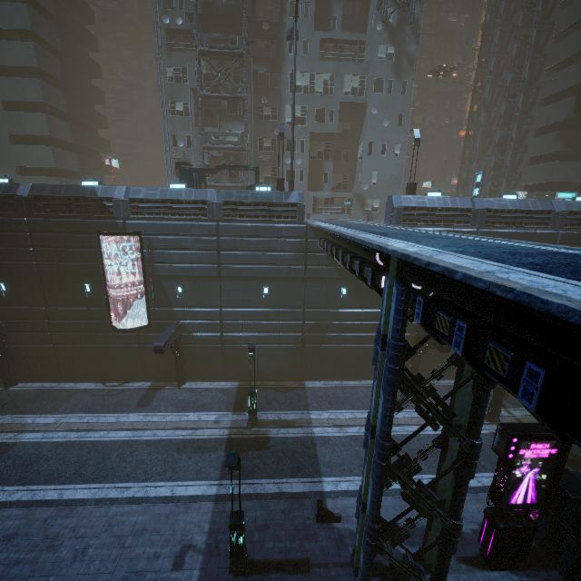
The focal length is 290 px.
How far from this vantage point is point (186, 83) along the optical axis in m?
29.2

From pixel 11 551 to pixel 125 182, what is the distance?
64336 millimetres

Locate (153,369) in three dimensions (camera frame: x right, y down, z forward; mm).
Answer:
(-10325, 6003, 21953)

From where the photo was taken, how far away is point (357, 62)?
2958cm

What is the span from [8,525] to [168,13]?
129 ft

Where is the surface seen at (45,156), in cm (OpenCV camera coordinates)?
(-2541, -1391, 3017)

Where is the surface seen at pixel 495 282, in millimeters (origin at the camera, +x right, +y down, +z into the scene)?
(2115, -80, 3002)

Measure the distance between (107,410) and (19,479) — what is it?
5184 millimetres

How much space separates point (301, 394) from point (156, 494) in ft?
34.6

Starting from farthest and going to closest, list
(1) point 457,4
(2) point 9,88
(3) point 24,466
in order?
1. (1) point 457,4
2. (2) point 9,88
3. (3) point 24,466

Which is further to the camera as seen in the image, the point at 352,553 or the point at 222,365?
the point at 222,365

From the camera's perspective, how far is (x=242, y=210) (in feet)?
64.4

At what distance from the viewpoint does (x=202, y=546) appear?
1140 centimetres

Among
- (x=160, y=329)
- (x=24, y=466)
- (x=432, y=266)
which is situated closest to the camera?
(x=432, y=266)

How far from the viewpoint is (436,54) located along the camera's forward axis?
5272 cm

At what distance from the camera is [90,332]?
20.8 metres

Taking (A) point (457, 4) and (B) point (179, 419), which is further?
(A) point (457, 4)

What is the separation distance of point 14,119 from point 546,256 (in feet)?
143

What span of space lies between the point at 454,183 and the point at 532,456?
5963 centimetres

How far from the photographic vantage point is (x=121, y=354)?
2125 centimetres

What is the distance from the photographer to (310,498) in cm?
1343

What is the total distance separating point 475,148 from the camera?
3944cm

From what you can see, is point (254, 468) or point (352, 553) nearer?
point (352, 553)
